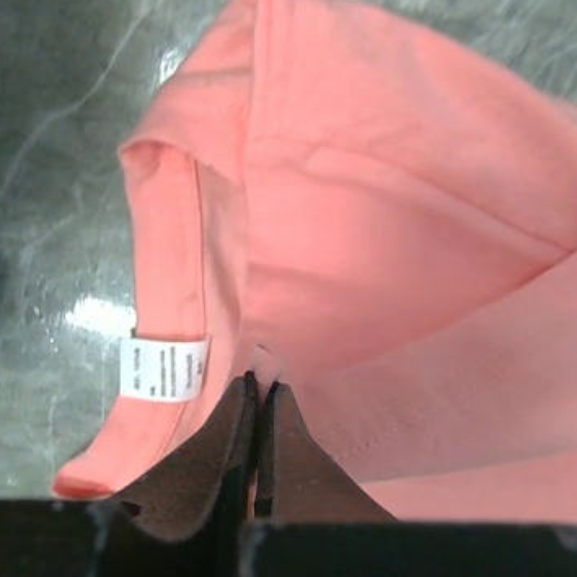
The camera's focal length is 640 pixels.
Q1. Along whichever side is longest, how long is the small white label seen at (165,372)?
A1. Approximately 3.5 centimetres.

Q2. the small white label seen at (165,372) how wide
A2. Approximately 2.5 centimetres.

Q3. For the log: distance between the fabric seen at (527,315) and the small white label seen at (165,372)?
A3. Approximately 14.0 centimetres.

